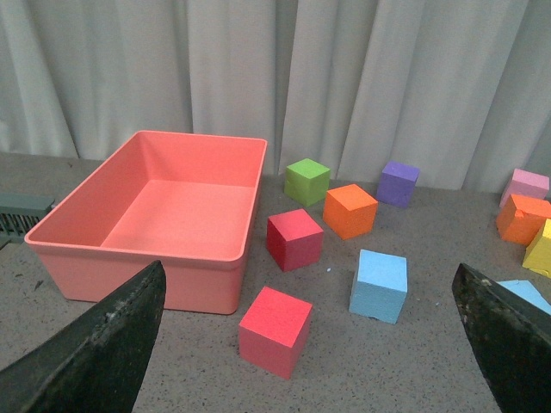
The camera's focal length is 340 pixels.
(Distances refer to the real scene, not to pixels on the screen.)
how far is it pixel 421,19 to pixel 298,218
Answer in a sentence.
The distance of pixel 421,19 from pixel 298,218 is about 40.0 cm.
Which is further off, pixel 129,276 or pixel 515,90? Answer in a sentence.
Seen from the camera, of pixel 129,276 and pixel 515,90 the further one is pixel 515,90.
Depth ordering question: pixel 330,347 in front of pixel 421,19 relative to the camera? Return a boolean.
true
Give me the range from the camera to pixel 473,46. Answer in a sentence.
The camera sees pixel 473,46 at a depth of 57.2 cm.
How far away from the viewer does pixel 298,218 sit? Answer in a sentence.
The depth at pixel 298,218 is 49.9 cm.
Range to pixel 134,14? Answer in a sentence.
In camera coordinates, pixel 134,14 has a depth of 58.3 cm.
